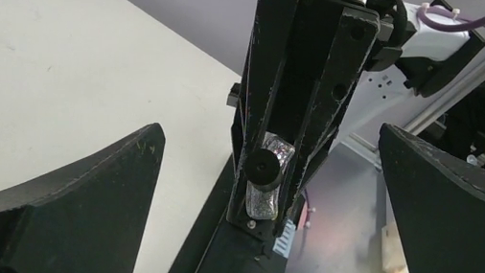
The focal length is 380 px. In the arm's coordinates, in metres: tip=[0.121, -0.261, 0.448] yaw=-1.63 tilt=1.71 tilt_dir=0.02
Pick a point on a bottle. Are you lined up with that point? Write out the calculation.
Bottle: pixel (264, 179)
Going straight down, the gripper lands at: (252, 152)
Offset right in the image ≈ 0.009 m
Offset up in the image ≈ -0.009 m
Image right, in the arm's axes = (cos(yaw), sin(yaw)) = (cos(-1.63), sin(-1.63)) = (-0.059, -0.998)
Image up, in the arm's axes = (-sin(yaw), cos(yaw)) = (0.998, -0.059)
Move = offset right × image right + offset up × image up = 0.009 × (-0.059, -0.998) + (-0.009) × (0.998, -0.059) = (-0.010, -0.008) m
New position = tip + move = (0.121, -0.261) + (-0.010, -0.008) = (0.111, -0.269) m
Distance to move = √((-0.010)² + (-0.008)²) = 0.013 m
Lined up (within 0.02 m)? 0.013 < 0.02, so yes
